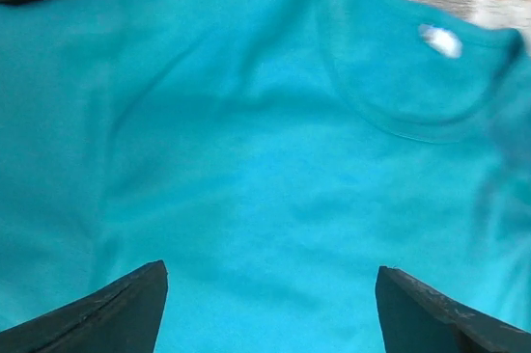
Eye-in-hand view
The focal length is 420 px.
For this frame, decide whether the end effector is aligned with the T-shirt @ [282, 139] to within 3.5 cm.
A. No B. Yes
B
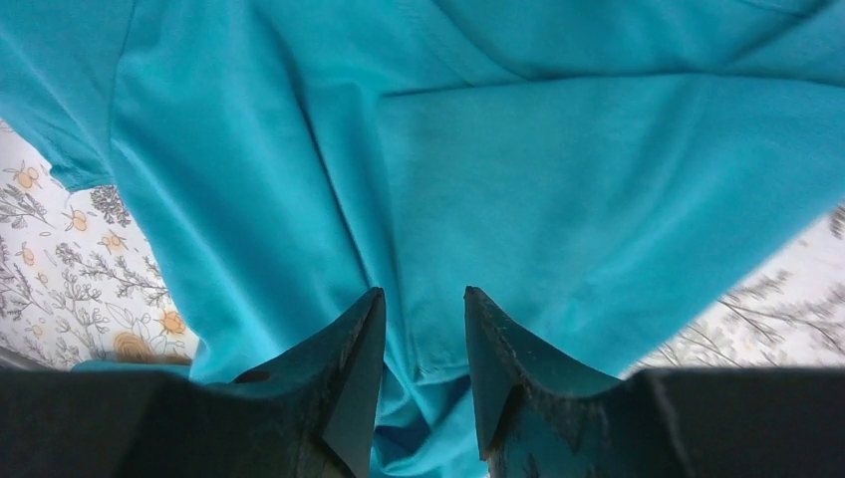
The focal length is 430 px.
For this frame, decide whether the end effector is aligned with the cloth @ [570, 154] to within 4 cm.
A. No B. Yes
A
